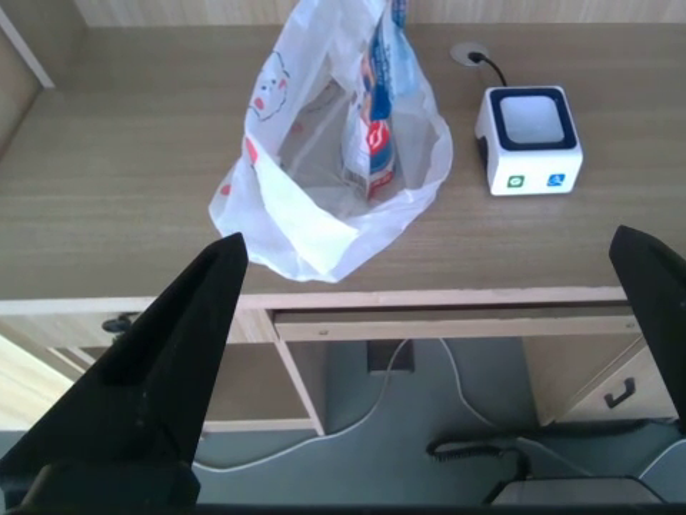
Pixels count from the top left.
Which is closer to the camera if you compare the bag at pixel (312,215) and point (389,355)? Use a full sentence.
Comparing the bag at pixel (312,215) and point (389,355), the smaller distance from the camera belongs to the bag at pixel (312,215).
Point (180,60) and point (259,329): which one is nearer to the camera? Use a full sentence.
Between point (180,60) and point (259,329), the lens is nearest to point (259,329).
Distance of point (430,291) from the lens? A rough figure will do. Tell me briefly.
The depth of point (430,291) is 0.43 meters.
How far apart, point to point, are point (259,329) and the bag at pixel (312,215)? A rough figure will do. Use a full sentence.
Measured in 3D, the distance from point (259,329) to the bag at pixel (312,215) is 0.19 meters.
